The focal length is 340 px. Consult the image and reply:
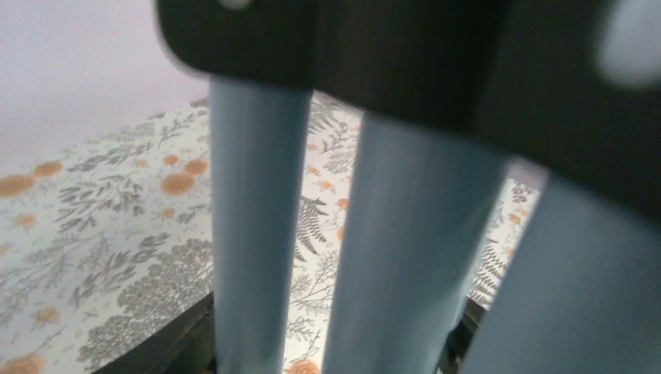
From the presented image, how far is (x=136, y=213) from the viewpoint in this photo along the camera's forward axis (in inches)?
15.37

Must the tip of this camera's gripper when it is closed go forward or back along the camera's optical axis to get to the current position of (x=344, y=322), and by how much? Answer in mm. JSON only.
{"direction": "back", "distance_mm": 37}

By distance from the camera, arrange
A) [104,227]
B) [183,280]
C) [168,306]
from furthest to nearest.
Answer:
1. [104,227]
2. [183,280]
3. [168,306]

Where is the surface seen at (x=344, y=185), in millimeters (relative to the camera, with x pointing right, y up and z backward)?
(18, 0, -491)

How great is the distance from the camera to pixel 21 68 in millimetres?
378

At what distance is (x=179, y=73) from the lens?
1.809 ft

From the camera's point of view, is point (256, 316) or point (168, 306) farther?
point (168, 306)

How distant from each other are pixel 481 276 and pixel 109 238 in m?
0.422

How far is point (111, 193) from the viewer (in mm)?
408

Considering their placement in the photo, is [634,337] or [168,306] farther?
[168,306]

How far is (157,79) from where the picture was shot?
1.716 feet

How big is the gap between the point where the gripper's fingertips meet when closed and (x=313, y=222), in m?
0.331

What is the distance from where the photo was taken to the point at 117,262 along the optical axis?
34.0cm

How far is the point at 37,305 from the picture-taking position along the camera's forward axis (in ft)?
0.973

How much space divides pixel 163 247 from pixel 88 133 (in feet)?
0.787

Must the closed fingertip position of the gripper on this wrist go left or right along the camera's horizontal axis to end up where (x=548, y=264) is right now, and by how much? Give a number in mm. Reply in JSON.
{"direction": "right", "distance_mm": 24}

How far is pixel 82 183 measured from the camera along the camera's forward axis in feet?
1.356

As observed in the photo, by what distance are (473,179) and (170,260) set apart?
1.214 feet

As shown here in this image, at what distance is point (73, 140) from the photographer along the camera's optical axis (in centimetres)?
45.9

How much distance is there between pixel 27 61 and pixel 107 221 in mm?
204

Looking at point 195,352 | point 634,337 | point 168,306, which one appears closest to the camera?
point 634,337

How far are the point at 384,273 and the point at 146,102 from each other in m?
0.579

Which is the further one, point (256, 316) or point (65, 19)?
point (65, 19)

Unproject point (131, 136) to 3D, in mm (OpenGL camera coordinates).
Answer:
(-298, 73, -498)

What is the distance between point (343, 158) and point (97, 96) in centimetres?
35.9

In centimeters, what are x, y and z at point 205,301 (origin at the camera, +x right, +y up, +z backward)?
(-3.0, -2.7, -8.0)

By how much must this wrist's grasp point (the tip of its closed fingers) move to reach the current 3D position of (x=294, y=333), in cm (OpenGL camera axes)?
(-3.7, -10.4, -22.0)
